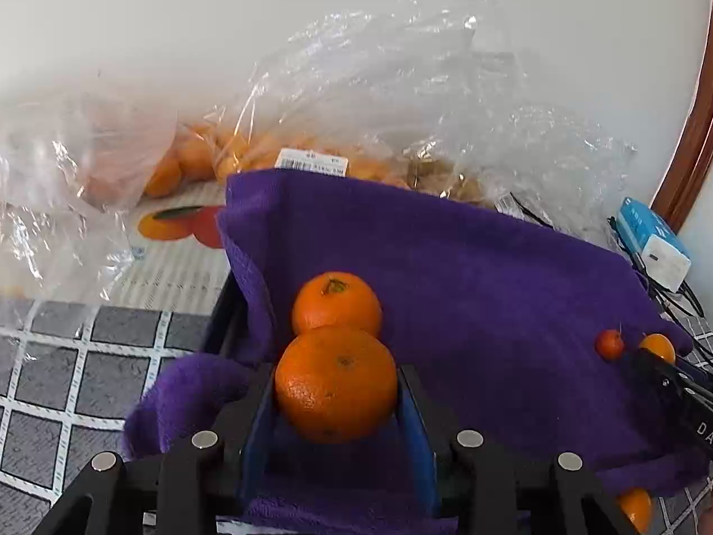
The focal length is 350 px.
Edge to edge, the large orange at pixel (x=336, y=378) spans 0.037 m.
In the depth comparison of the grey checked cover at pixel (x=71, y=388) and the large orange at pixel (x=336, y=378), the closer one is the large orange.
The purple towel lies at roughly 0.217 m from the camera.
